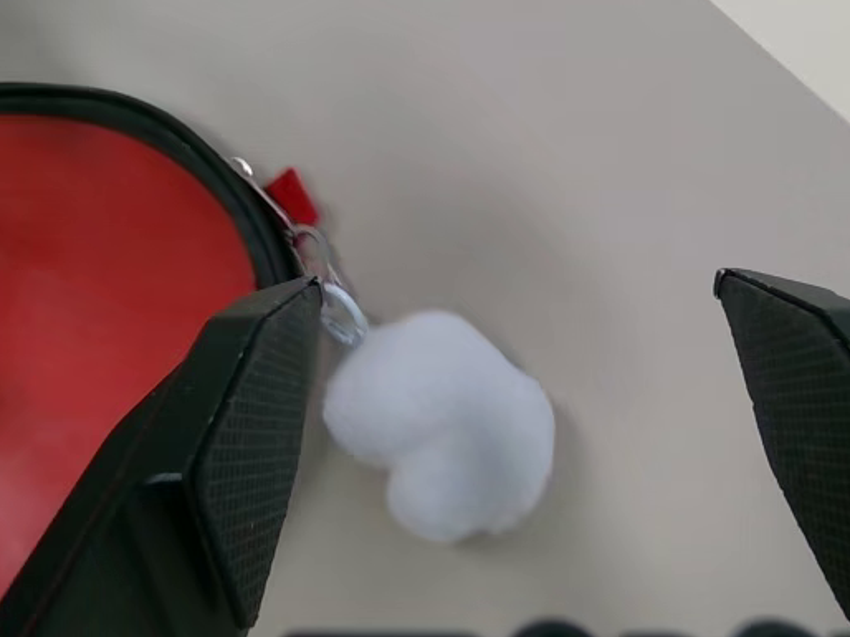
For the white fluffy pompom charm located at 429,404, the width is 7.3cm.
